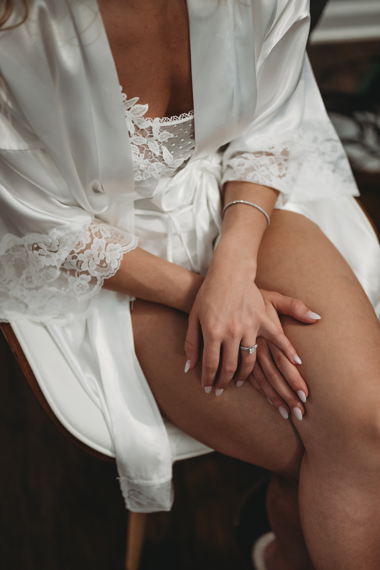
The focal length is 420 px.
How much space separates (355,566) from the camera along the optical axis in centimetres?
61

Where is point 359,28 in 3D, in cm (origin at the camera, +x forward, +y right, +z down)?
(272, 109, -165)

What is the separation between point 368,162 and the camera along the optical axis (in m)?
2.04

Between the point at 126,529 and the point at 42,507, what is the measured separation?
0.84 feet

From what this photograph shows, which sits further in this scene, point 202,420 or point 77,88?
point 202,420

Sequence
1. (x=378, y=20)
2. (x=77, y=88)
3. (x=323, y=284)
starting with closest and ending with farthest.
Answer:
(x=77, y=88)
(x=323, y=284)
(x=378, y=20)

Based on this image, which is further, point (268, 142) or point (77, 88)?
point (268, 142)

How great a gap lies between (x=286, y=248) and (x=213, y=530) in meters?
0.86

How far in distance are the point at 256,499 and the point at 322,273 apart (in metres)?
0.76

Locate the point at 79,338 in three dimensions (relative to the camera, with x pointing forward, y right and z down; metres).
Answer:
(0.84, -0.22, 0.11)

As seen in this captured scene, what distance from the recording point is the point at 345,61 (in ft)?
8.45

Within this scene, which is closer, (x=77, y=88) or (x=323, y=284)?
(x=77, y=88)

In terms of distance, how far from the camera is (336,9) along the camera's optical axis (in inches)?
103

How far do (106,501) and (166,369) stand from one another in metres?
0.71

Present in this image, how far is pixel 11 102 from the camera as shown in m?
0.59

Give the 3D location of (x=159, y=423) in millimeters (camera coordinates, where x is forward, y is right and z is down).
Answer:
(783, -57, 256)

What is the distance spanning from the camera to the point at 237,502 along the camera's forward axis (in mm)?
1233

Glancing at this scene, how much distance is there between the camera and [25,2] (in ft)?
1.79

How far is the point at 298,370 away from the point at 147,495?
1.27ft

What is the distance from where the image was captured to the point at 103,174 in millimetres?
680

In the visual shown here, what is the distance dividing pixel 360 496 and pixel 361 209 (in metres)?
0.65

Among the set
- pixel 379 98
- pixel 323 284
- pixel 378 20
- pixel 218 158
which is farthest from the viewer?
pixel 378 20

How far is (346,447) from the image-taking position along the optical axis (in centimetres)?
61
